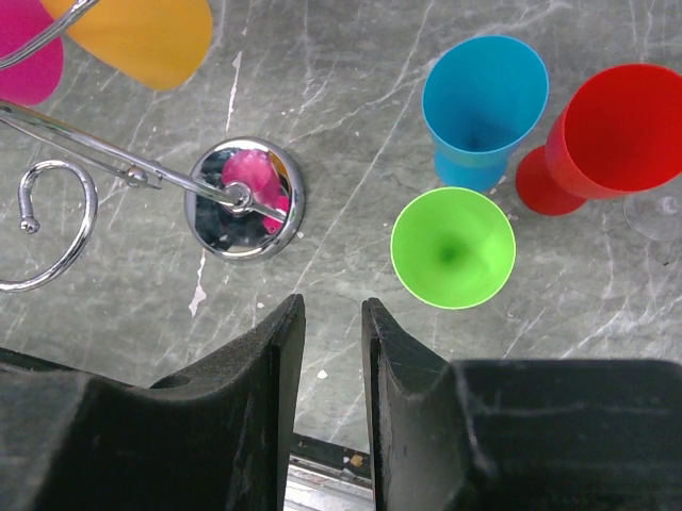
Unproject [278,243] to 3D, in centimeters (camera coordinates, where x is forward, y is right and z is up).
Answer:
(46.9, -7.9, 1.0)

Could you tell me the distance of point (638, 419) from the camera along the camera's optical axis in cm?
3.2

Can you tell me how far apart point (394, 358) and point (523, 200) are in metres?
0.388

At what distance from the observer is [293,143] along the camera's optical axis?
48.6cm

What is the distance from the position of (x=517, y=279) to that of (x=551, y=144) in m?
0.169

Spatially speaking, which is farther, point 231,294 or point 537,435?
point 231,294

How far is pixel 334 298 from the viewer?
1.538 feet

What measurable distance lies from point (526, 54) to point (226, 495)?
1.024ft

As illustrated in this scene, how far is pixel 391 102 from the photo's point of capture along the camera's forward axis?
464mm

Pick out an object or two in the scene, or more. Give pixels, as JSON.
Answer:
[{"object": "red glass", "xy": [618, 133]}]

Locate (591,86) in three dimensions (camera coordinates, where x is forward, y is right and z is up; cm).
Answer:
(27.5, 16.1, 11.0)

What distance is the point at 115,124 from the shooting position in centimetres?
53.8

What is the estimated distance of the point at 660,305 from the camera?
0.402m

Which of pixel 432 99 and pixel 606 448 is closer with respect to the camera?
pixel 606 448

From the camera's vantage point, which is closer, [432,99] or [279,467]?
[279,467]

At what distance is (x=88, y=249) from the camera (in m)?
0.539

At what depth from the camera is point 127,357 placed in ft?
1.712

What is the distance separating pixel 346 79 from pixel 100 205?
353 mm
